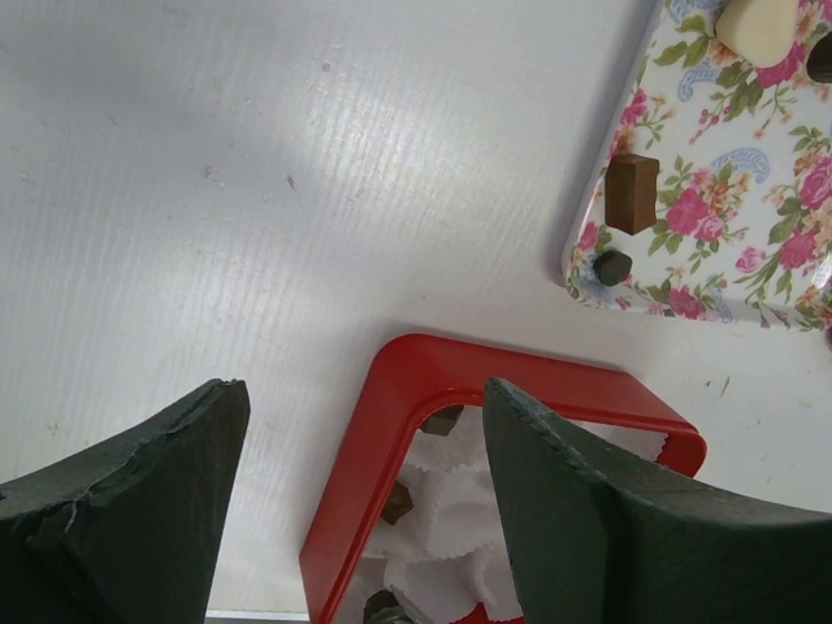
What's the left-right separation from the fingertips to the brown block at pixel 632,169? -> Close to 12.5 cm right.
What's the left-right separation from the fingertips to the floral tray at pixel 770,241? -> Close to 23.2 cm right.
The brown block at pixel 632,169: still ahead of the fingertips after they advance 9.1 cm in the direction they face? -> Yes
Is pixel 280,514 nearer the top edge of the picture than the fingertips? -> No.
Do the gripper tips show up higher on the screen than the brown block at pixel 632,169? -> No.
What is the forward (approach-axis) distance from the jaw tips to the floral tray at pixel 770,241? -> Close to 15.8 cm.
